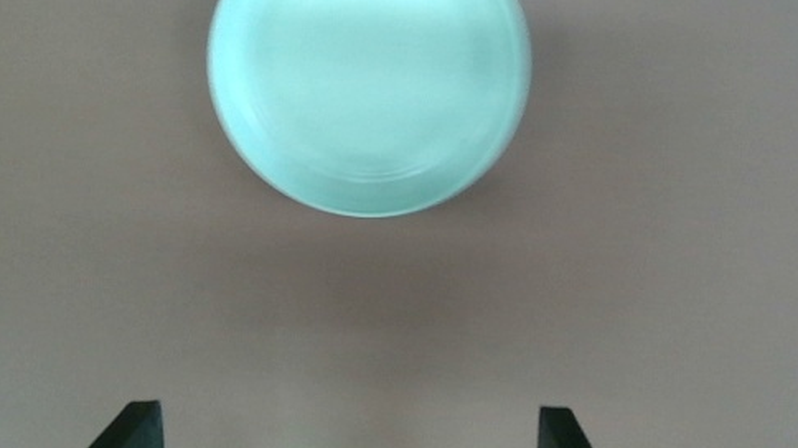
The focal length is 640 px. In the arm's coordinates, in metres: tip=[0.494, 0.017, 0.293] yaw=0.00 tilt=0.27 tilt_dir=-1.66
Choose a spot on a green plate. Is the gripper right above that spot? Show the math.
Green plate: pixel (370, 58)
Going straight down, the gripper lands at: (387, 116)
Offset right in the image: about -0.011 m
Offset up in the image: about 0.039 m
Image right, in the arm's axes = (cos(yaw), sin(yaw)) = (cos(0.00), sin(0.00)) = (1.000, 0.000)
Image up, in the arm's axes = (-sin(yaw), cos(yaw)) = (0.000, 1.000)
Move = offset right * image right + offset up * image up = -0.011 * (1.000, 0.000) + 0.039 * (0.000, 1.000) = (-0.011, 0.039) m
New position = tip + move = (0.494, 0.017) + (-0.011, 0.039) = (0.483, 0.056) m
Length of the move = sqrt((-0.011)^2 + 0.039^2) = 0.041 m
Lined up (within 0.02 m)? 0.041 >= 0.02, so no
